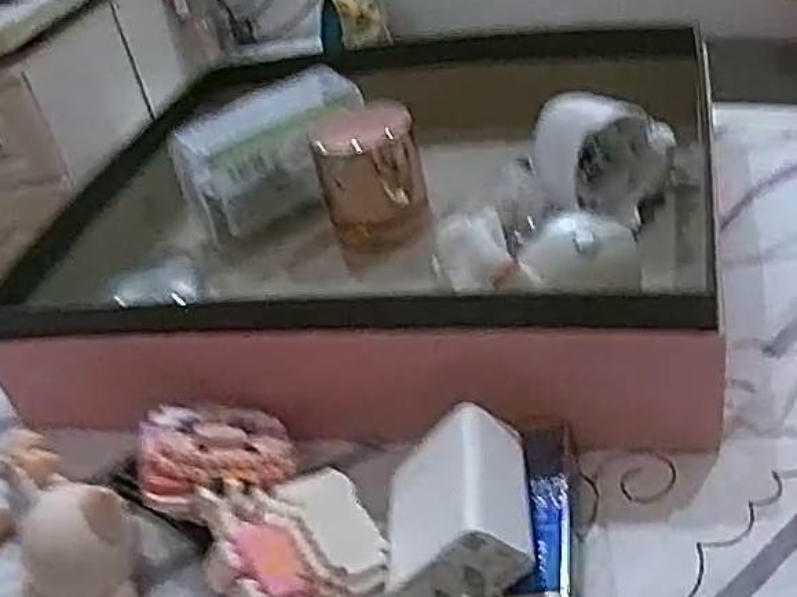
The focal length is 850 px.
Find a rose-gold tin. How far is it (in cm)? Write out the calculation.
Pixel: (372, 179)
Edges: (354, 111), (389, 244)
Size in pixels = √((389 - 354)² + (244 - 111)²) = 138 px
Physical size ≈ 6.1 cm
Distance from the camera = focal length × physical size / size in pixels = 850 × 6.1 / 138 = 37.6 cm
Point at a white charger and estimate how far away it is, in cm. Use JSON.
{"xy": [465, 523], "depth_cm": 21.1}
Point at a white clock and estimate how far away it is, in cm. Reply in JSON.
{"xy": [599, 145], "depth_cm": 33.1}
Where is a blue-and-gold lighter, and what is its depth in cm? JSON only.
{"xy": [541, 592], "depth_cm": 21.8}
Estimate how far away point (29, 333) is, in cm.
28.5
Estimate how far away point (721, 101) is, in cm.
111.6
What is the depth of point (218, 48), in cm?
138.2
